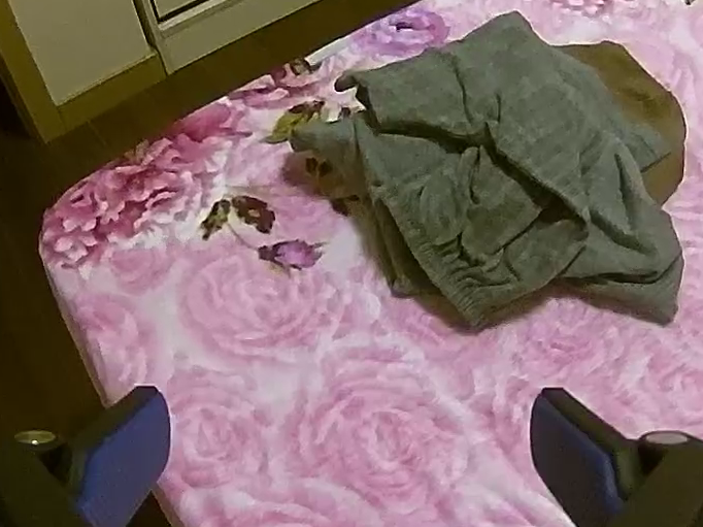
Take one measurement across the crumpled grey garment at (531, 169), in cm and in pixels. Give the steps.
Real span ~ 34.2 cm
Edges: (306, 177), (684, 164)
Apparent span = sqrt((684 - 306)**2 + (177 - 164)**2) = 378 px
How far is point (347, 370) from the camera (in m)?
0.557
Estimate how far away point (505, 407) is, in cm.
52.8
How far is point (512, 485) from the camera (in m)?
0.485
